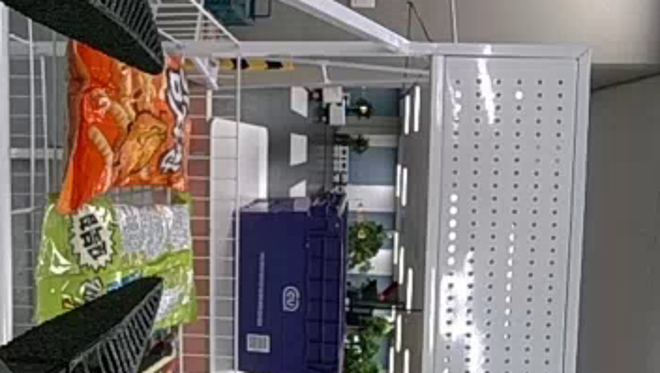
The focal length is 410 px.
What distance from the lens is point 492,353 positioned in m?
0.534

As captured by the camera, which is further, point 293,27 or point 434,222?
point 293,27

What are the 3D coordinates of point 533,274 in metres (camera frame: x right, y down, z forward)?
(0.259, 0.112, 0.523)

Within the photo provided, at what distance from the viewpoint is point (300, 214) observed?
1.163 metres

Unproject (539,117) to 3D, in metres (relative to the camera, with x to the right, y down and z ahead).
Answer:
(0.258, -0.086, 0.500)

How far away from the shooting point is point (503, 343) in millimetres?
532

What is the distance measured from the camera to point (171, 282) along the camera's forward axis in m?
0.442

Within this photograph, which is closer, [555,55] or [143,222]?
[143,222]

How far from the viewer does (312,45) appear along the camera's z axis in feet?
1.661

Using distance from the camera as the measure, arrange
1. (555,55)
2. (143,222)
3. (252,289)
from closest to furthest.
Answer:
(143,222), (555,55), (252,289)

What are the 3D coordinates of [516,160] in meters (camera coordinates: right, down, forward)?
(0.232, -0.033, 0.506)

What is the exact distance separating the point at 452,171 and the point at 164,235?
0.345m

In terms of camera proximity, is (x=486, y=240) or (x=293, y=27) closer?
(x=486, y=240)

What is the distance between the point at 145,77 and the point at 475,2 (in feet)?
6.435

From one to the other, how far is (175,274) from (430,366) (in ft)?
1.130

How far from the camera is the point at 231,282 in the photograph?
4.003 ft

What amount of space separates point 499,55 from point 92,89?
0.442 m

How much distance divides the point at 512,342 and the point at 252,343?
2.903ft

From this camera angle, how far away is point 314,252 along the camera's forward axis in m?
1.168

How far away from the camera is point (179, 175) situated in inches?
18.85

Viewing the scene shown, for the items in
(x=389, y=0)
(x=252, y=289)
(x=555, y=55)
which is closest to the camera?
(x=555, y=55)

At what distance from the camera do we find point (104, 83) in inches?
12.82

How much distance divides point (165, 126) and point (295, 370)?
3.321ft
